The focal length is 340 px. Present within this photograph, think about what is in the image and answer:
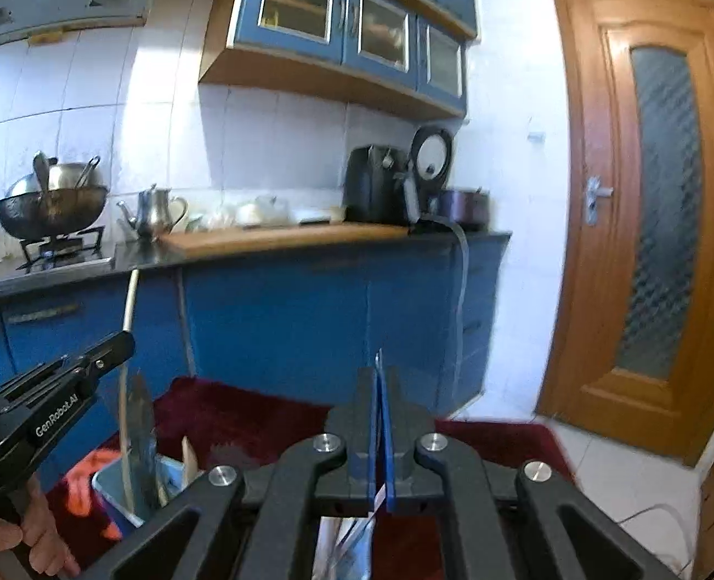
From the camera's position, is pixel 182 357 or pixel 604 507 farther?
pixel 604 507

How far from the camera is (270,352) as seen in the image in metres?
0.722

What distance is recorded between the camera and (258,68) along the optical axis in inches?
33.24

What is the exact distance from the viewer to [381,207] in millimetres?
1107

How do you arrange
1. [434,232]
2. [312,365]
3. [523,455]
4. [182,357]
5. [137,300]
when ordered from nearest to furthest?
[523,455] → [137,300] → [182,357] → [312,365] → [434,232]

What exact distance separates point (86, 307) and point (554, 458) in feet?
2.430

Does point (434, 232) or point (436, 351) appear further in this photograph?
point (436, 351)

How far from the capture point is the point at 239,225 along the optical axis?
91.8 cm

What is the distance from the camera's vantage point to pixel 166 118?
857 millimetres

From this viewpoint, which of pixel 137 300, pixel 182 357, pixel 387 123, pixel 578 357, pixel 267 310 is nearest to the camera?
pixel 137 300

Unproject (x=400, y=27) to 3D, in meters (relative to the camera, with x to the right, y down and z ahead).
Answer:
(0.149, -1.003, 0.989)

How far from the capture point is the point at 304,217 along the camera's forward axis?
100.4 cm

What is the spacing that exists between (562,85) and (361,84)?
32.28 inches

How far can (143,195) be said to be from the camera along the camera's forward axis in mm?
809

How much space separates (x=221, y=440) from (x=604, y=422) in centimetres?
141.3

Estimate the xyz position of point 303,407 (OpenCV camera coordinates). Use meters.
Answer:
(-0.078, 0.167, 0.458)

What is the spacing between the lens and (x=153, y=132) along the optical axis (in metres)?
0.843

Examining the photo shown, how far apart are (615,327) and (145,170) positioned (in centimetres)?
173.2

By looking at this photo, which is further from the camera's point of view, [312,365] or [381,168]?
[381,168]

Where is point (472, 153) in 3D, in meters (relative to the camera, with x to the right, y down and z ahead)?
(0.522, -0.623, 1.380)

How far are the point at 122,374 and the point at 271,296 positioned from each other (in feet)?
1.681

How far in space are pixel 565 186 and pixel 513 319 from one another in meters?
0.621

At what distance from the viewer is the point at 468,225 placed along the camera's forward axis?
4.096ft
